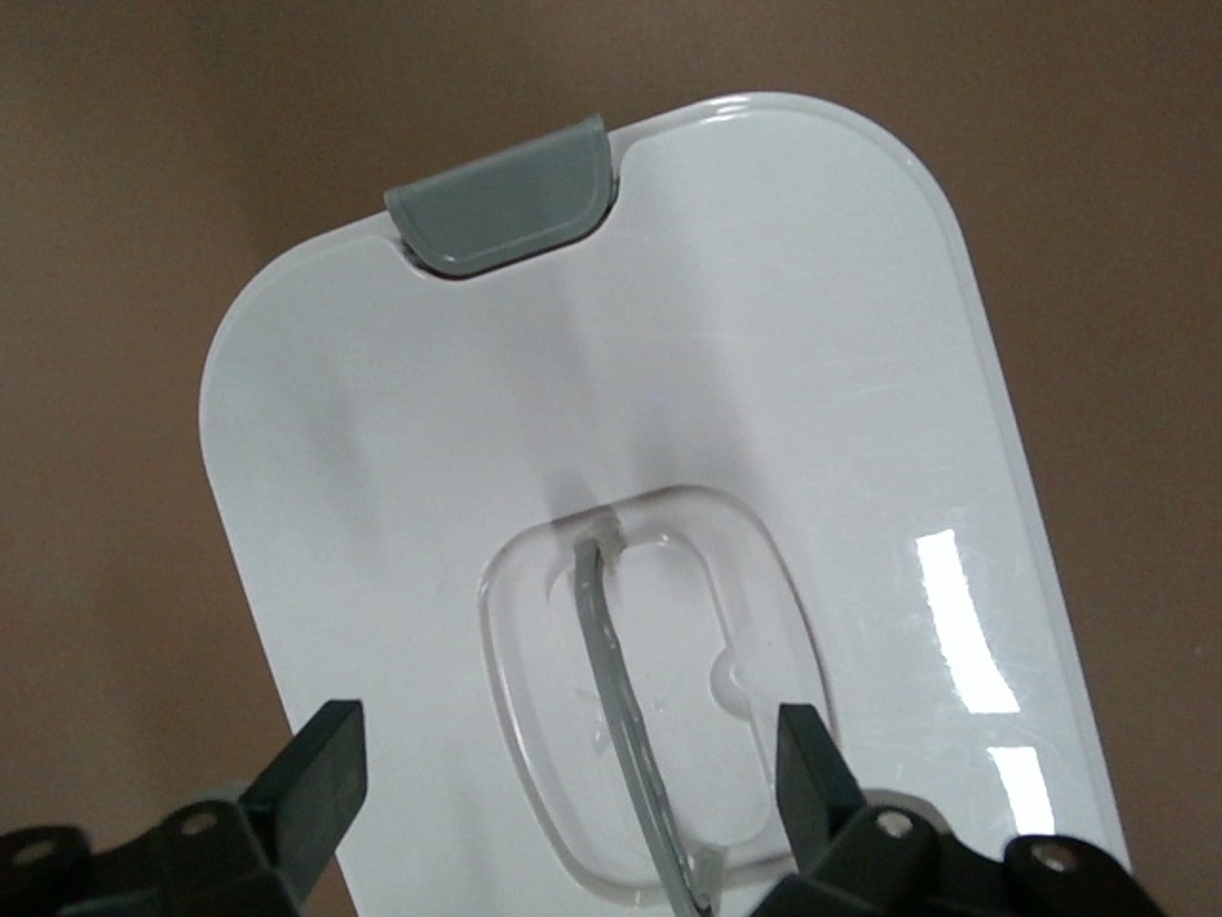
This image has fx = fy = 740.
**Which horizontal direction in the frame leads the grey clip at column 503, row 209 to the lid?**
right

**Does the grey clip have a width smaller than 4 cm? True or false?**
true

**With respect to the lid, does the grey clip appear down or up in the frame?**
up

